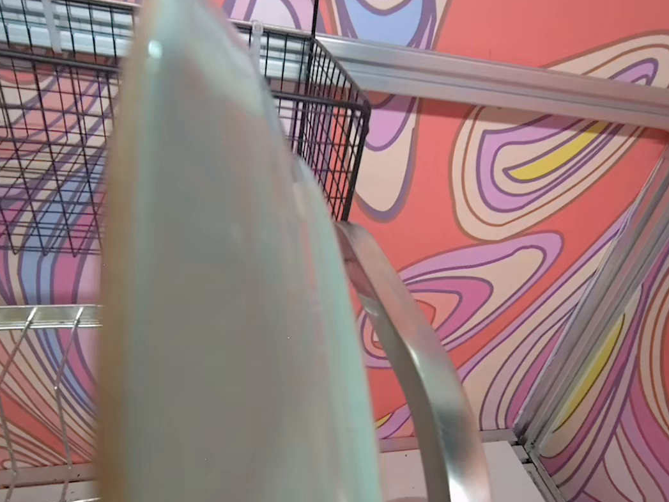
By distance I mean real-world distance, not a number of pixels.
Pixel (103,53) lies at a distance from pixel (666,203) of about 55 centimeters.
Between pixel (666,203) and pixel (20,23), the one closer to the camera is pixel (20,23).
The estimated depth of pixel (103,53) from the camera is 30 centimeters.
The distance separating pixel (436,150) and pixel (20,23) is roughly 34 centimeters.
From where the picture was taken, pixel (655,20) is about 42 centimeters away.
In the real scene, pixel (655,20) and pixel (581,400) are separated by 43 centimeters, point to point.
